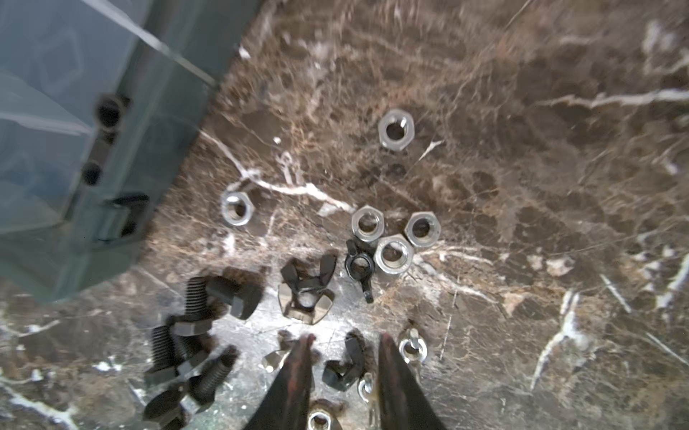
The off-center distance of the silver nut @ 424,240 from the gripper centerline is 2.0in right.
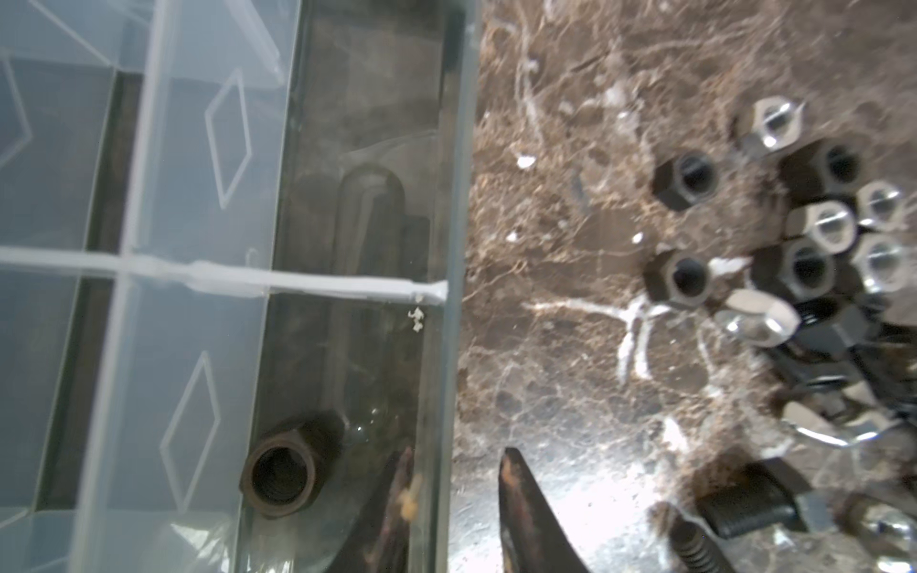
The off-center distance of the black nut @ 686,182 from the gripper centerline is 3.8in right.
